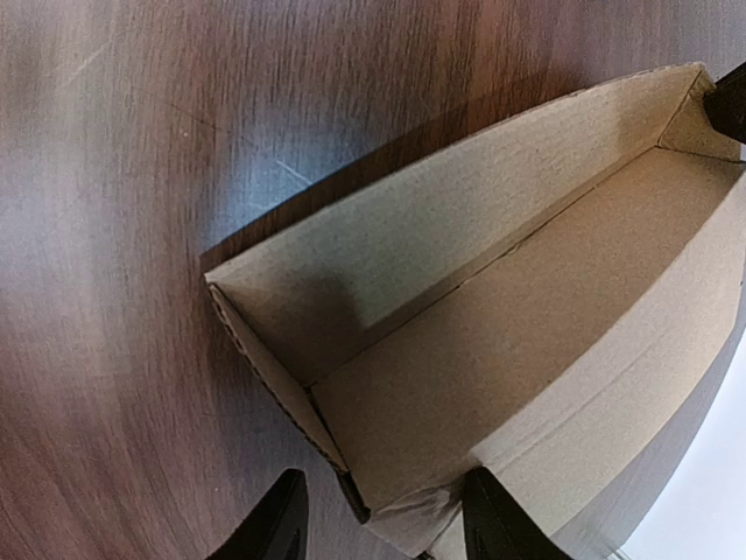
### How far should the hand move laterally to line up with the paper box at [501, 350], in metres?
0.029 m to the right.

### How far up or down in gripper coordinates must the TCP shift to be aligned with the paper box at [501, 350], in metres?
0.033 m up.

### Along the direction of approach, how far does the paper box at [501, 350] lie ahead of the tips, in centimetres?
Approximately 1.7 cm.

